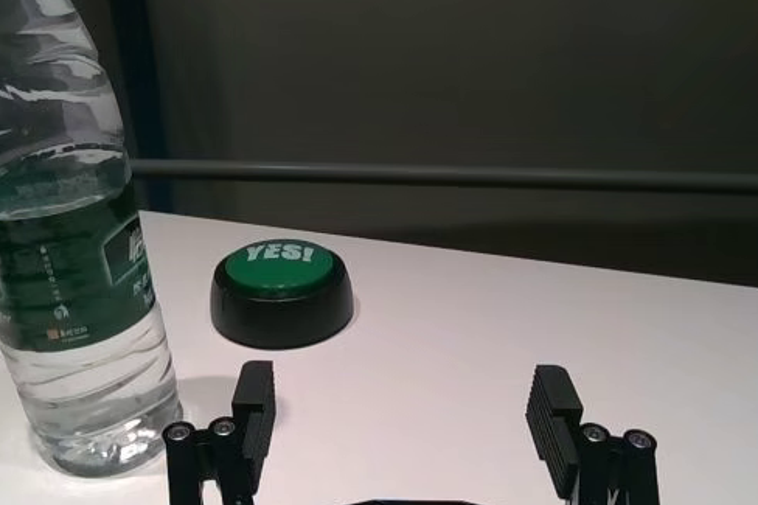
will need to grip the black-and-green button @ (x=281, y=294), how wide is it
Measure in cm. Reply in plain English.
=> Maybe 8.1 cm.
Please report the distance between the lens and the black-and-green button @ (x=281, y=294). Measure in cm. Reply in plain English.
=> 34.0 cm from the camera.
